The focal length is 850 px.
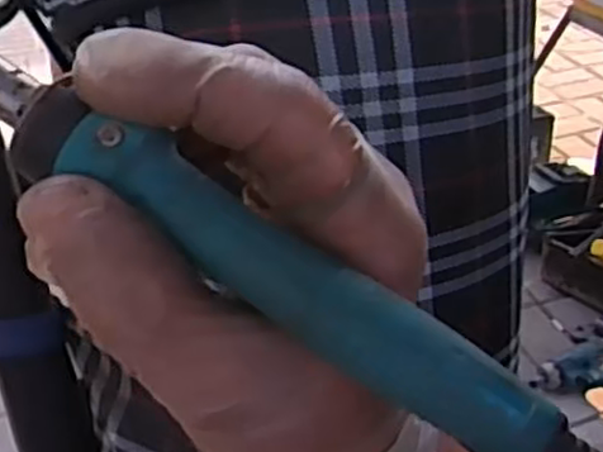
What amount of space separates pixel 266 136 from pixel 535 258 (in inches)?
58.42

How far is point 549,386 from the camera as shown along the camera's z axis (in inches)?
53.50

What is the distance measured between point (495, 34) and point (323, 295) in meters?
0.205

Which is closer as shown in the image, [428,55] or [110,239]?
[110,239]

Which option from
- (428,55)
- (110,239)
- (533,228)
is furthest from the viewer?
(533,228)

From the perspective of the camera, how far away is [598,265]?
4.795ft

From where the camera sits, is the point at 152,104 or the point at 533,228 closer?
the point at 152,104

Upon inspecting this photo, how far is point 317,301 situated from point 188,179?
0.038 m

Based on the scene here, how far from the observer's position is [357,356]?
17.6 centimetres

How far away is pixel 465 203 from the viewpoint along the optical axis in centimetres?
34.4

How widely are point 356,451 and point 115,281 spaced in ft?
0.271

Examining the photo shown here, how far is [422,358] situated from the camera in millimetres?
173

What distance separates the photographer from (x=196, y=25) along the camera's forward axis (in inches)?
12.35

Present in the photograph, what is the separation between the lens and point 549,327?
4.927 ft

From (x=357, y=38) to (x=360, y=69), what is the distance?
0.036 ft

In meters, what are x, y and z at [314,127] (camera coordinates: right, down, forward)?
(0.003, -0.020, 0.178)

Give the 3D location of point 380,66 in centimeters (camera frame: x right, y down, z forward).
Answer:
(3.0, -5.9, 31.6)

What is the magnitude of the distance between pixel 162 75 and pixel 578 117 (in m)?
2.098

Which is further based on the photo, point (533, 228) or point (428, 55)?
point (533, 228)

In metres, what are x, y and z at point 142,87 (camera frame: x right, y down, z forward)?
(-0.031, -0.027, 0.175)

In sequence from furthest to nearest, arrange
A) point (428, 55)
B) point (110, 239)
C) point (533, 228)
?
1. point (533, 228)
2. point (428, 55)
3. point (110, 239)

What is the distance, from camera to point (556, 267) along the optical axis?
1.568 m

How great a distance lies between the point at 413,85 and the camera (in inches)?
12.67
